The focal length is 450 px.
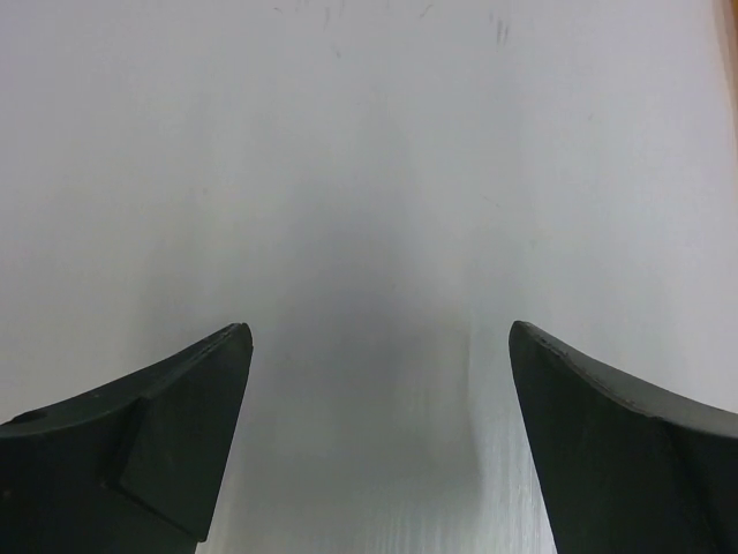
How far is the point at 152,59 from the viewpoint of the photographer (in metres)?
0.195

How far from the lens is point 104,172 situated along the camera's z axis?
0.180 meters

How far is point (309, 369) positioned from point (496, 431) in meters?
0.072

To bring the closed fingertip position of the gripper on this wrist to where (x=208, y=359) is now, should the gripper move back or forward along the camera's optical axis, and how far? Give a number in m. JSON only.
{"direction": "back", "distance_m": 0.033}

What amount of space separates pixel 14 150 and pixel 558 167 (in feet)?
0.740

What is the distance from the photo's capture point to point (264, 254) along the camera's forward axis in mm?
175

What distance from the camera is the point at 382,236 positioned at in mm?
180

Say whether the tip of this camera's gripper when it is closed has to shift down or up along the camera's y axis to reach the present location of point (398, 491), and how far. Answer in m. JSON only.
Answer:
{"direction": "down", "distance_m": 0.055}

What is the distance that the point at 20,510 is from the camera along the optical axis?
2.34 inches

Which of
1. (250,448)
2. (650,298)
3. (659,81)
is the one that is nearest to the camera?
(250,448)

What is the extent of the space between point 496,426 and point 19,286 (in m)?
0.184

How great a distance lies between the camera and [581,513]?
3.78 inches

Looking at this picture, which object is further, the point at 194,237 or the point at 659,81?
the point at 659,81

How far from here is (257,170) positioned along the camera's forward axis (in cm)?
18.5

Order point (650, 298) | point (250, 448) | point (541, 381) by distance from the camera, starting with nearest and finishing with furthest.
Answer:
point (541, 381)
point (250, 448)
point (650, 298)

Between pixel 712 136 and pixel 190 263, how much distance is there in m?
0.234

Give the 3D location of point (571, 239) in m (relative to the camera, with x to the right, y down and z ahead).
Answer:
(0.081, -0.016, 0.185)

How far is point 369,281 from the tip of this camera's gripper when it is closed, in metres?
0.032

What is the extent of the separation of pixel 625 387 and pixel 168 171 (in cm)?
17.5

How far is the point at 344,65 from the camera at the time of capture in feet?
0.658

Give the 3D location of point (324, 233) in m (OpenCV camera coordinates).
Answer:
(-0.020, -0.017, 0.179)

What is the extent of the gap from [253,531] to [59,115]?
0.181m

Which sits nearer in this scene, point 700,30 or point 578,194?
point 578,194

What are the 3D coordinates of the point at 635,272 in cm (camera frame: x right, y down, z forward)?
(10.7, -0.2, 18.3)

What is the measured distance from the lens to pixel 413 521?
0.154 metres

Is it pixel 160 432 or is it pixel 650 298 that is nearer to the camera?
pixel 160 432

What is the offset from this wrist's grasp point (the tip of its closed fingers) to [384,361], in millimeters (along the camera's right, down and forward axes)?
(3, 12, 18)
